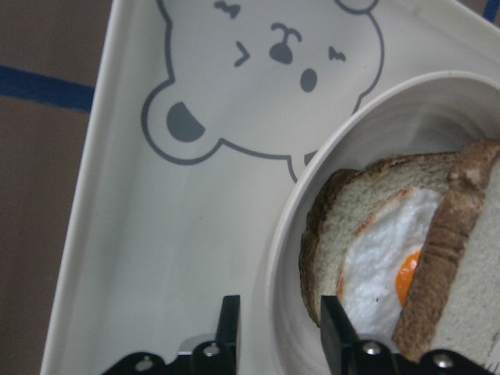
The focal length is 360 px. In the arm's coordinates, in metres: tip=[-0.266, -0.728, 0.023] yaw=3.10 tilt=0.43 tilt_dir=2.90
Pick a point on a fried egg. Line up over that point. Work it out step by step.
Fried egg: at (380, 259)
Spot straight below the gripper: (258, 296)
Gap right in the image ≈ 0.052 m
Gap up in the image ≈ 0.019 m
Image right, in the arm's axes = (cos(yaw), sin(yaw)) = (cos(3.10), sin(3.10)) = (-0.999, 0.042)
Image up, in the arm's axes = (-sin(yaw), cos(yaw)) = (-0.042, -0.999)
Move = gap right × image right + gap up × image up = 0.052 × (-0.999, 0.042) + 0.019 × (-0.042, -0.999) = (-0.053, -0.017) m
New position = tip + move = (-0.266, -0.728) + (-0.053, -0.017) = (-0.319, -0.745) m
Length of the move = √((-0.053)² + (-0.017)²) = 0.056 m
Lined up before moving (within 0.02 m)? 0.056 ≥ 0.02, so no
